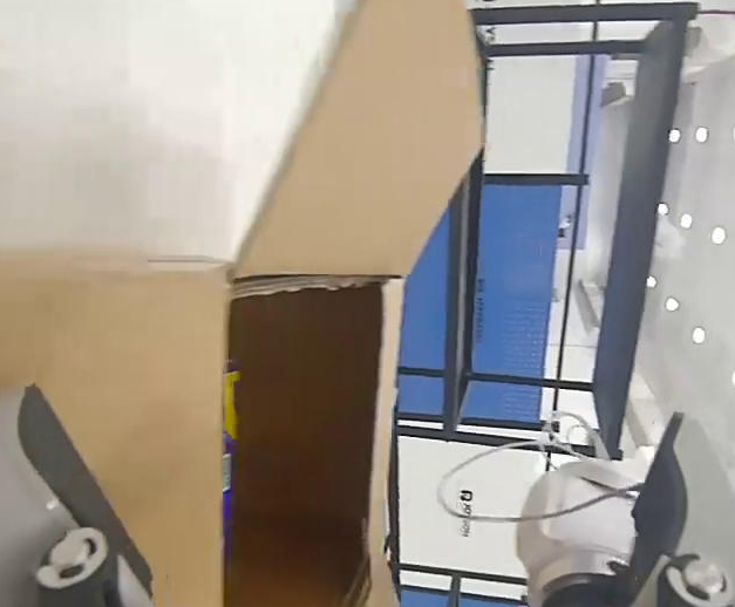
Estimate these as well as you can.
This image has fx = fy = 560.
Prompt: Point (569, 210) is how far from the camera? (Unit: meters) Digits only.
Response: 3.02

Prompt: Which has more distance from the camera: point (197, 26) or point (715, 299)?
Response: point (715, 299)

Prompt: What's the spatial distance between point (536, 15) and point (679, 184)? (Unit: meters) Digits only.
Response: 6.71

